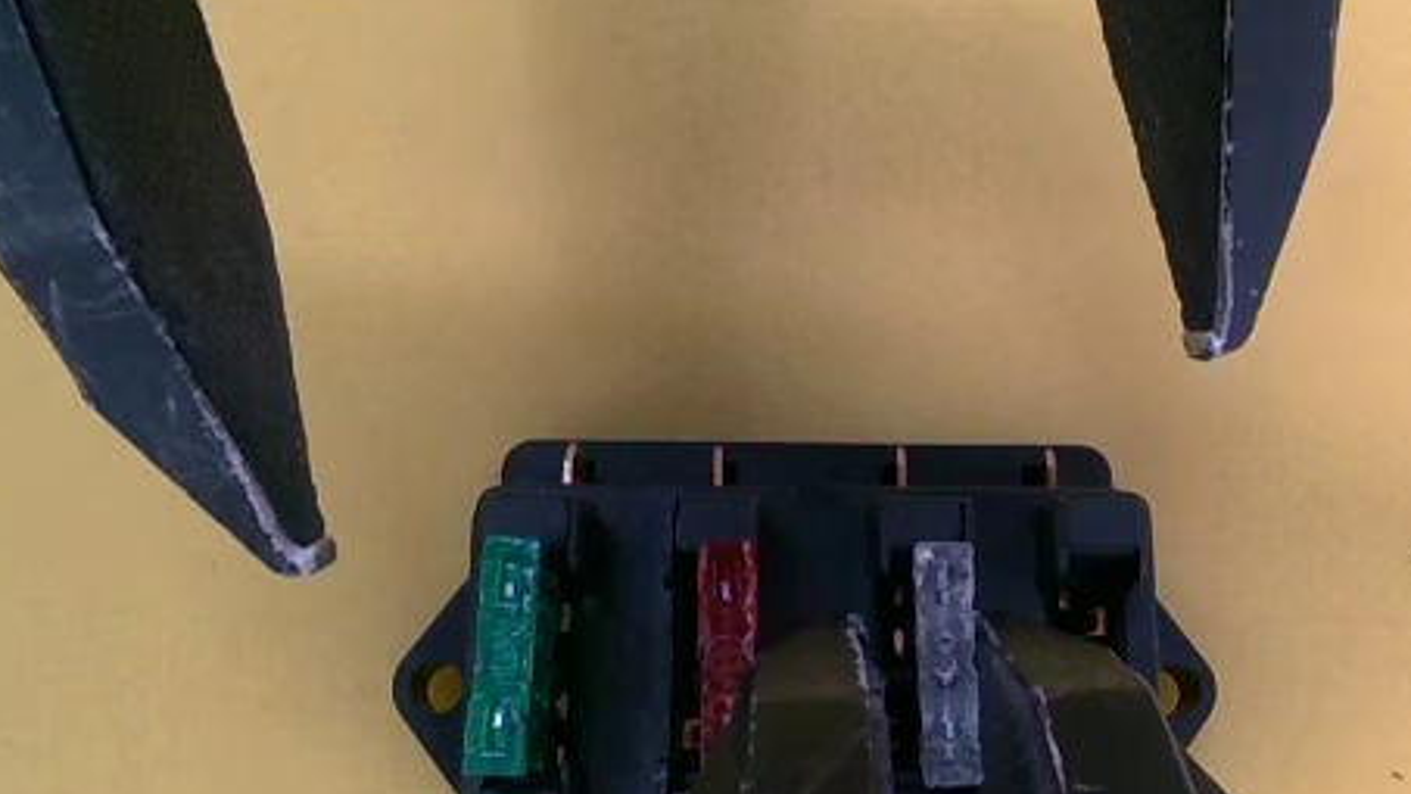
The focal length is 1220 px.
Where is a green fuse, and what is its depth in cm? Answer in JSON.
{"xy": [515, 649], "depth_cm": 11.2}
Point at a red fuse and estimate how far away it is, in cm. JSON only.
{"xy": [724, 630], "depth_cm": 11.9}
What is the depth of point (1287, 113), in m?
0.087
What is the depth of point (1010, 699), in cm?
8.0
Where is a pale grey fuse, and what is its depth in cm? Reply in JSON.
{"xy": [942, 664], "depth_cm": 10.8}
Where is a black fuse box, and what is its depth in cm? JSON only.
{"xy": [833, 555], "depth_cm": 12.4}
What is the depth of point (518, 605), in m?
0.111
